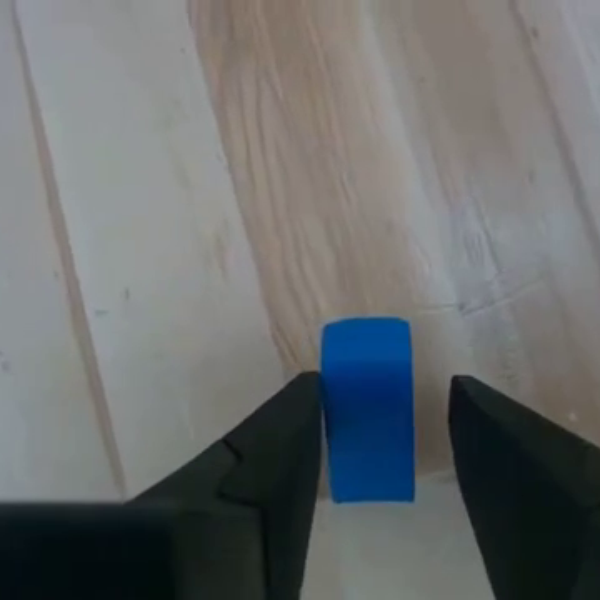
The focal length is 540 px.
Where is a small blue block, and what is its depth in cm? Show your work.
Location: (365, 347)
Endpoints: (365, 318), (370, 500)
Size in pixels = √((370 − 365)² + (500 − 318)²) = 182 px
Physical size ≈ 3.7 cm
Distance from the camera = focal length × physical size ÷ size in pixels = 540 × 3.7 ÷ 182 = 11.0 cm
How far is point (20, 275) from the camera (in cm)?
13.6
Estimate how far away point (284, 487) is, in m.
0.069
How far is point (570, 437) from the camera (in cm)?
7.5
